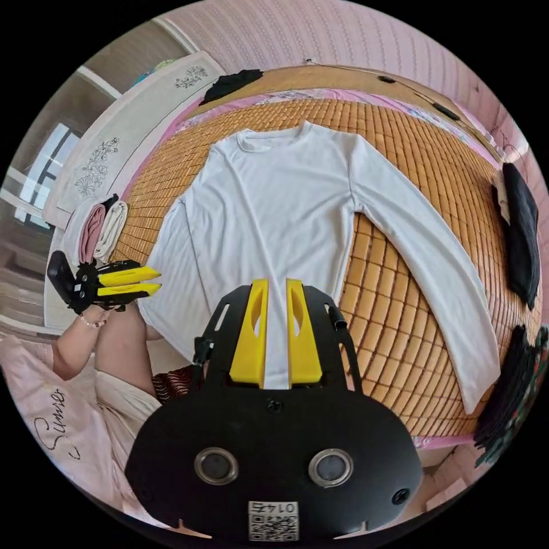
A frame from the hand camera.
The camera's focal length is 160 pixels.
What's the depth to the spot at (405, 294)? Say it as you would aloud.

One hundred ninety-seven millimetres

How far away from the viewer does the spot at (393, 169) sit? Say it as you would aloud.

Two hundred twenty-nine millimetres

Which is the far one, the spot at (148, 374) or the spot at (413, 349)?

The spot at (148, 374)

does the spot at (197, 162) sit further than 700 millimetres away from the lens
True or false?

False

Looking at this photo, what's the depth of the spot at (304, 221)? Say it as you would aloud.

Two hundred sixty-seven millimetres

